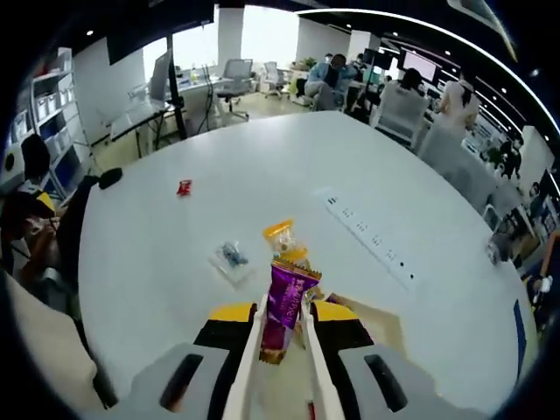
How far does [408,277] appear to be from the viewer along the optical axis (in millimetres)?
277

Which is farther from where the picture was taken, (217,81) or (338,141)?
(217,81)

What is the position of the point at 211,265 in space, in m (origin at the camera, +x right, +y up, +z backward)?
(-0.114, -0.078, -0.271)

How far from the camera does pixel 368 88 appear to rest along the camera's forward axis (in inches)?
108.47

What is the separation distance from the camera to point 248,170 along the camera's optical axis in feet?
1.432

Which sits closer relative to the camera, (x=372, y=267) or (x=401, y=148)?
(x=372, y=267)

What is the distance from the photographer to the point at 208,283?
251 millimetres

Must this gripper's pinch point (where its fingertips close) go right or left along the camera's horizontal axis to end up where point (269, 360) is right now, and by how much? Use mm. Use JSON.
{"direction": "left", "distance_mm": 22}

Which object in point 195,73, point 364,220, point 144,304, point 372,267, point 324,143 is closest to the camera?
point 144,304

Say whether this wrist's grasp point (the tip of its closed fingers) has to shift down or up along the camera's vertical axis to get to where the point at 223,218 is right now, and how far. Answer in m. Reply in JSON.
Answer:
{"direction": "up", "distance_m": 0.052}

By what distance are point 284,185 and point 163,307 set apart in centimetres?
33.8

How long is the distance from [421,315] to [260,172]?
0.460 m

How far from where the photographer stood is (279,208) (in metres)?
0.362

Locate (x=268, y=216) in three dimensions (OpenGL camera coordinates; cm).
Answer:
(-2.9, 0.0, -34.6)

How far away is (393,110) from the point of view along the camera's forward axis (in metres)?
1.379

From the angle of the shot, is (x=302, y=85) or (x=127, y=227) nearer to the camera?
(x=127, y=227)

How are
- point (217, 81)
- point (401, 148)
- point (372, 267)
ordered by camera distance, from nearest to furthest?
1. point (372, 267)
2. point (401, 148)
3. point (217, 81)

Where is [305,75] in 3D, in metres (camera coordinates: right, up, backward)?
(0.424, 2.697, -2.785)

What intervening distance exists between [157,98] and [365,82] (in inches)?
148.82

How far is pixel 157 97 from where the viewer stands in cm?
53.5

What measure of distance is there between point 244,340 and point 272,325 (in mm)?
60

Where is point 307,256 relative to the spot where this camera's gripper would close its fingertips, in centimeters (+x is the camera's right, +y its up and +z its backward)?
(2.8, -1.1, -16.9)

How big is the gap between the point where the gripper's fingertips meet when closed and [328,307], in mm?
38

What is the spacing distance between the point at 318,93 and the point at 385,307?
223.0 cm

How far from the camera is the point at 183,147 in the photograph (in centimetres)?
50.5

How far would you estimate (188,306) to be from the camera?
0.729ft

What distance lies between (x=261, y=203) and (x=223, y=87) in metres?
2.527
